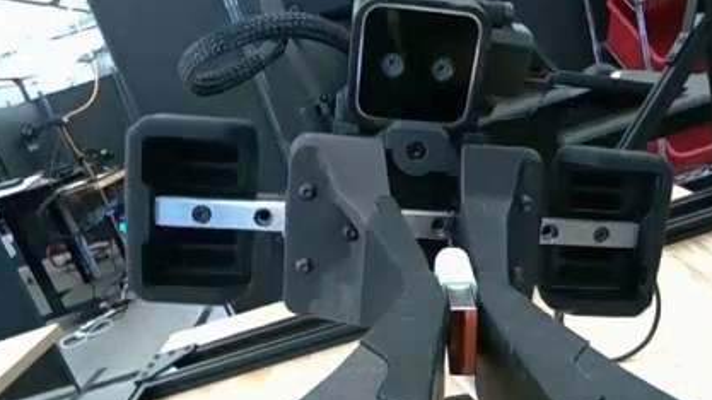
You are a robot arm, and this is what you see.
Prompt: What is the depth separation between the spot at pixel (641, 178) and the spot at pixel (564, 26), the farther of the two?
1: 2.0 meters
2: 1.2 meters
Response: 1

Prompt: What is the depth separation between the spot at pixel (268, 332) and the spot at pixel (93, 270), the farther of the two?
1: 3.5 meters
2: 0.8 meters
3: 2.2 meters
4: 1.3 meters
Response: 1

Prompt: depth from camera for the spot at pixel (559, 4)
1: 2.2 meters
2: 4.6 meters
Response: 1

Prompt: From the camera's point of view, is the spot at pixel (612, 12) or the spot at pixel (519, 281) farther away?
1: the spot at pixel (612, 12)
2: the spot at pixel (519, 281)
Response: 1

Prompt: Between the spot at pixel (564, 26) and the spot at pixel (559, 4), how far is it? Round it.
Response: 0.1 meters.

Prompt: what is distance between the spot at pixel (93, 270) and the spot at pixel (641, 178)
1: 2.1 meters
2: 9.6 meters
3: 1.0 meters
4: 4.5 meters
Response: 4

